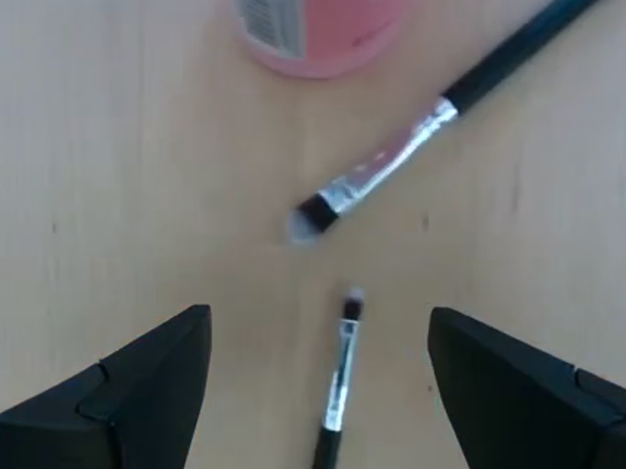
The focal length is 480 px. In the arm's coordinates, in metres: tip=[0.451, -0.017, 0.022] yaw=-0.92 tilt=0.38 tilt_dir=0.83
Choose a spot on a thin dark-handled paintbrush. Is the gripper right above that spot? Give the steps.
Thin dark-handled paintbrush: pixel (335, 393)
Where the gripper would land: (317, 316)
Offset right in the picture ≈ 0.004 m
Offset up in the picture ≈ -0.021 m
Picture right, in the arm's axes = (cos(yaw), sin(yaw)) = (cos(-0.92), sin(-0.92)) = (0.606, -0.796)
Picture up, in the arm's axes = (-sin(yaw), cos(yaw)) = (0.796, 0.606)
Move = offset right × picture right + offset up × picture up = 0.004 × (0.606, -0.796) + (-0.021) × (0.796, 0.606) = (-0.014, -0.016) m
Goal = tip + move = (0.451, -0.017) + (-0.014, -0.016) = (0.437, -0.033) m
Length of the move = √((-0.014)² + (-0.016)²) = 0.021 m
Lined up (within 0.02 m)? 0.021 ≥ 0.02, so no
